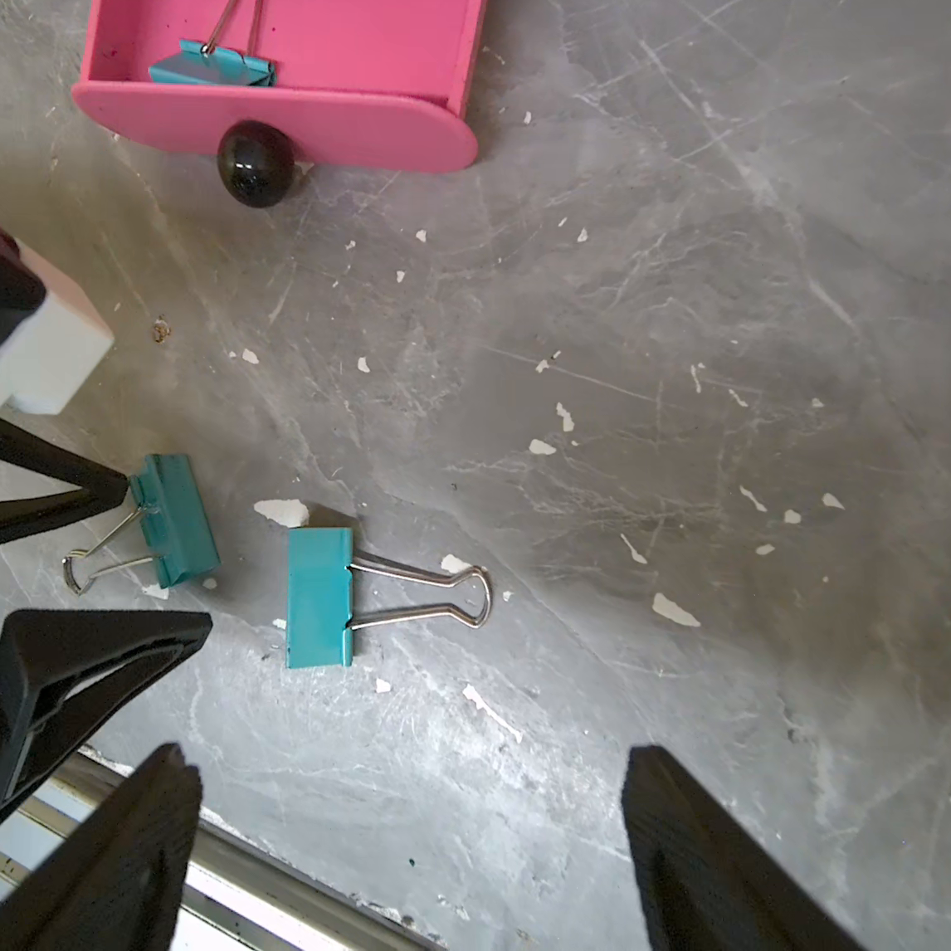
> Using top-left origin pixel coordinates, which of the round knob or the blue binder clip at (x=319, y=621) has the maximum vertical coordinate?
the blue binder clip
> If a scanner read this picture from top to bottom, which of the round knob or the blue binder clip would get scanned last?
the blue binder clip
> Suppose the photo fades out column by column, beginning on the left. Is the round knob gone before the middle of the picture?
yes
